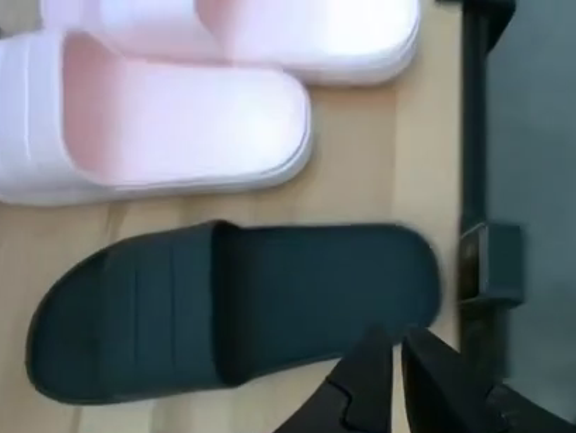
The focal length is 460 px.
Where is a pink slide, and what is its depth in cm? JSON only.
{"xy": [55, 122], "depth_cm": 24.7}
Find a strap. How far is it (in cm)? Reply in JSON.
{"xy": [158, 330], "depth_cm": 22.6}
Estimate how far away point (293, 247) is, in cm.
27.1
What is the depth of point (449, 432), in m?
0.070
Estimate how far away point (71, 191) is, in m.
0.267
